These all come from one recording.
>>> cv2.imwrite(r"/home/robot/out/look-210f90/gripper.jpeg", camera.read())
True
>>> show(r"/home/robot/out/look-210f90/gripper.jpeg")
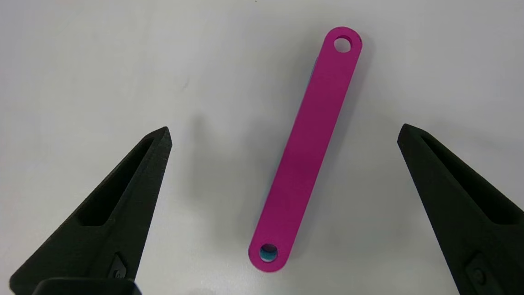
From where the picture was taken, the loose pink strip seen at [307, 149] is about 0.15 metres away.
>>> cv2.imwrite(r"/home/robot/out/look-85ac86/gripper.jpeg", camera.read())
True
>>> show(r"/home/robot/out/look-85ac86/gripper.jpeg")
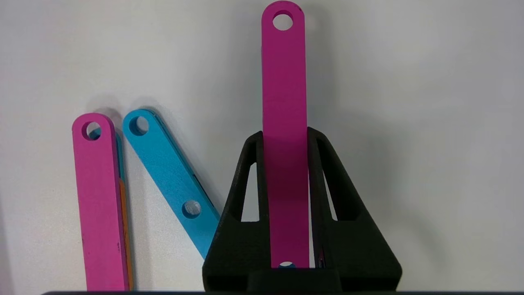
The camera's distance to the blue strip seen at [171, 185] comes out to 0.14 metres.
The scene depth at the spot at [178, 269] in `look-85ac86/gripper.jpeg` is 0.15 metres.
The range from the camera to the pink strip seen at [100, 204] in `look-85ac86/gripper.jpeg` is 0.13 metres.
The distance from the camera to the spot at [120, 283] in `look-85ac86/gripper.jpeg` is 0.14 metres.
